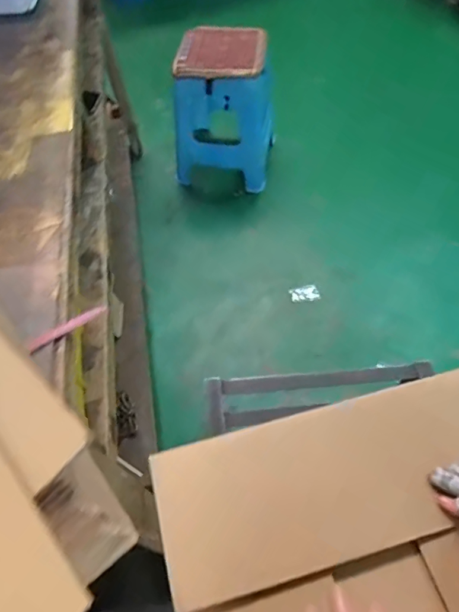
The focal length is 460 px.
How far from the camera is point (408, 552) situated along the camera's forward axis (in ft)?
1.686

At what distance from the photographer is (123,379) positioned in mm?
1121

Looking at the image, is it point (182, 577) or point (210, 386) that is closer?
point (182, 577)

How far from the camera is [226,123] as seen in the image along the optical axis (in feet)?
5.763

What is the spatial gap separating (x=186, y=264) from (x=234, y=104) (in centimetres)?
59.3

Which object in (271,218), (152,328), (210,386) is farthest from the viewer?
(271,218)

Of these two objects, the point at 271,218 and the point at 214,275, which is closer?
the point at 214,275

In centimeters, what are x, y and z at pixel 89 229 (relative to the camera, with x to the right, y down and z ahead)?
(-28.3, -15.6, 92.9)

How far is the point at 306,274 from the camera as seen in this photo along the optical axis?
1.589 m

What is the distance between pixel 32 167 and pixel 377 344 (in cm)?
107.9

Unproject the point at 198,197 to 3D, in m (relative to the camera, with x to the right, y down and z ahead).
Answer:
(-0.119, -0.422, 1.779)

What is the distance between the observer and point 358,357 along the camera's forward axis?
1388mm

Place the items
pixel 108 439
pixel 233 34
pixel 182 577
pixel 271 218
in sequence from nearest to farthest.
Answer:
pixel 182 577
pixel 108 439
pixel 233 34
pixel 271 218

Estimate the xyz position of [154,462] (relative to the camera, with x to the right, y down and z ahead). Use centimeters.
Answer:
(-9.0, 18.7, 54.8)

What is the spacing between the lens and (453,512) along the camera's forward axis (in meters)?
0.514

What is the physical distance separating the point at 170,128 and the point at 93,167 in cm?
99.4

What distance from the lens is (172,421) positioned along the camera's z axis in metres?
1.149

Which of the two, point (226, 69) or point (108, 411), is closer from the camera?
point (108, 411)

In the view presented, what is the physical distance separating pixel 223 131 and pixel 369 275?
813 mm

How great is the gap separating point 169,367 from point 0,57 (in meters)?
0.796

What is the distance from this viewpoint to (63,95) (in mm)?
810

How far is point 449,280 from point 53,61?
1278mm

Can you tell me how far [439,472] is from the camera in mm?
538
